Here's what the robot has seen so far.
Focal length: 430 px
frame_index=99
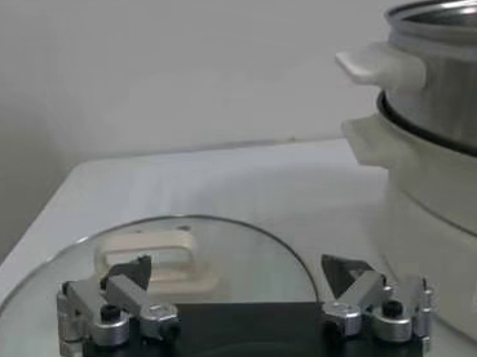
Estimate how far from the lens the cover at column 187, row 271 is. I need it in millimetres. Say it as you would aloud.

Three hundred fifty-seven millimetres.

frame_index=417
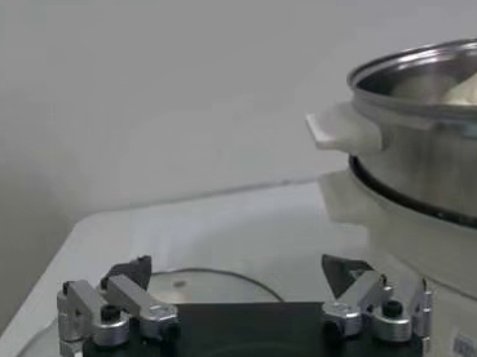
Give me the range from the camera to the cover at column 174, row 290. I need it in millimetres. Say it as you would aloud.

Four hundred seventy-eight millimetres.

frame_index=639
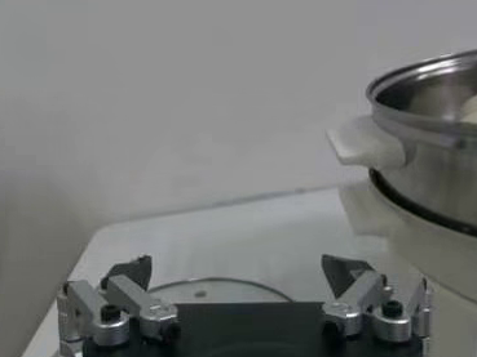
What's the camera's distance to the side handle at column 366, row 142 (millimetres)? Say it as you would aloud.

Three hundred twenty-one millimetres.

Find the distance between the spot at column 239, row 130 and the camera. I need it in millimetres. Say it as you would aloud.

Six hundred ninety millimetres.

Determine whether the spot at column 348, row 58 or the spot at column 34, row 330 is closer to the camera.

The spot at column 348, row 58.

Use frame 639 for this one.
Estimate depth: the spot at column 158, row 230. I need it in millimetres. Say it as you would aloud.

Six hundred eighty-one millimetres.

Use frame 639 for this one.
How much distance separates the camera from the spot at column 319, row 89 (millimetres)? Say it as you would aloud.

Six hundred seventy millimetres.

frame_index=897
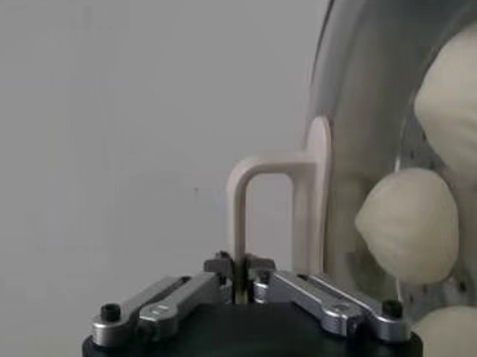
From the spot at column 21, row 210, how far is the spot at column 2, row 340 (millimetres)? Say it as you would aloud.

One hundred ninety-three millimetres.

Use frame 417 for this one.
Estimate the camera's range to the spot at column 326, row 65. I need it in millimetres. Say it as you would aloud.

Six hundred fifty-five millimetres.

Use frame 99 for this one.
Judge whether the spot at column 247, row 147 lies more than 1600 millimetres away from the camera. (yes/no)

No.

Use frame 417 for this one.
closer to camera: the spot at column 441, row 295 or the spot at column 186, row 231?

The spot at column 441, row 295.

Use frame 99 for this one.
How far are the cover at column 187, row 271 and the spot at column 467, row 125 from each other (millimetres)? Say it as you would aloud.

Two hundred thirty-two millimetres.

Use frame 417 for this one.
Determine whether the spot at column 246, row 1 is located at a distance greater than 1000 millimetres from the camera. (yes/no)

No.

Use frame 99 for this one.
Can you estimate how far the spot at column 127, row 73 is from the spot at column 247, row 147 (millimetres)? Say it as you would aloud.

Two hundred twenty-three millimetres.

